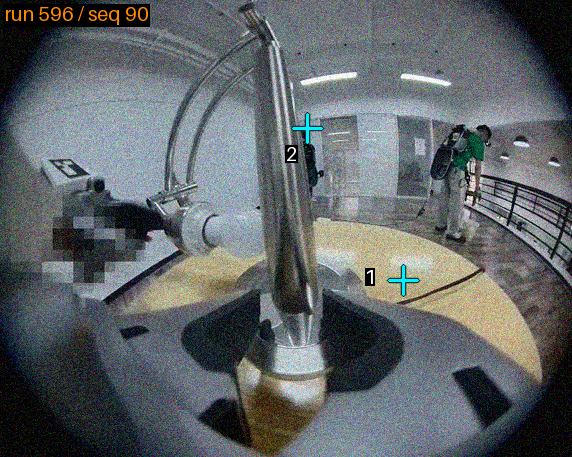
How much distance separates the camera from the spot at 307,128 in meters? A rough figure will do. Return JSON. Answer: {"result_m": 3.8}
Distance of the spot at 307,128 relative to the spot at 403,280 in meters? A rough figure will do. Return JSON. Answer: {"result_m": 4.9}
